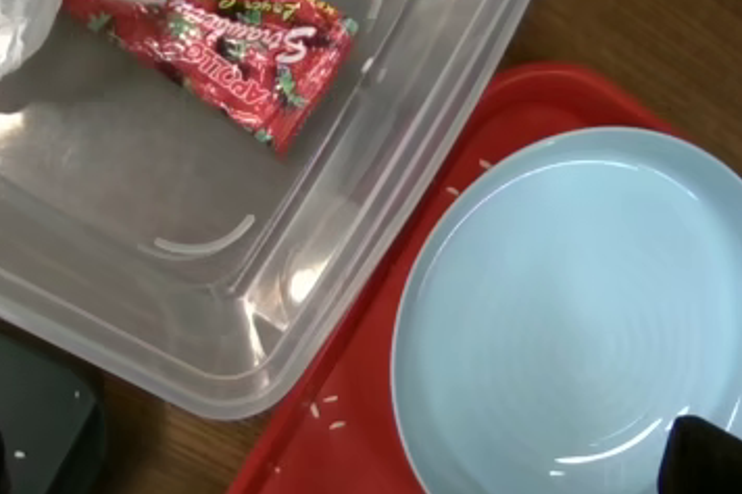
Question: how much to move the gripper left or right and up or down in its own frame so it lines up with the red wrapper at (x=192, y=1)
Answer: Left: 5.0 cm, up: 3.5 cm

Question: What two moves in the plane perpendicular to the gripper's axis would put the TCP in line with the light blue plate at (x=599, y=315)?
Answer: Right: 11.3 cm, down: 9.7 cm

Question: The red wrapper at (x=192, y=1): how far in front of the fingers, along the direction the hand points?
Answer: 17.1 cm

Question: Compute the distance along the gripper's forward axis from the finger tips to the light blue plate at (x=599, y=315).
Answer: 17.4 cm

